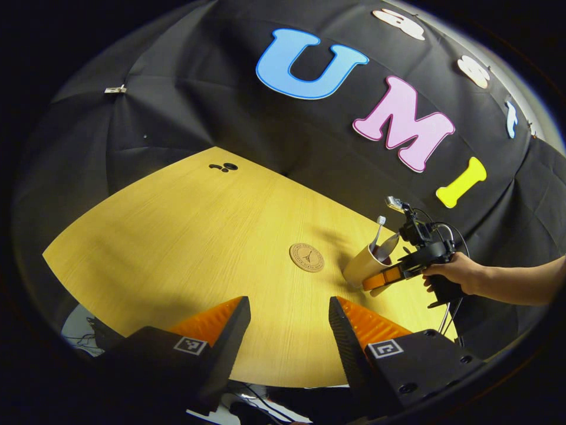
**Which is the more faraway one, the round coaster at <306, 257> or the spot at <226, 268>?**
round coaster at <306, 257>

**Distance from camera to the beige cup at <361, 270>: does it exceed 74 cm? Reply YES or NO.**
NO.

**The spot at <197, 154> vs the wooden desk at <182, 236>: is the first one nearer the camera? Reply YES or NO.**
NO.

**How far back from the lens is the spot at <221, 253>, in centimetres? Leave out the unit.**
31.9

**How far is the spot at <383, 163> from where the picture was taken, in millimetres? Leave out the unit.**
620

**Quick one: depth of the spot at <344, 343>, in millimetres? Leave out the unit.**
84

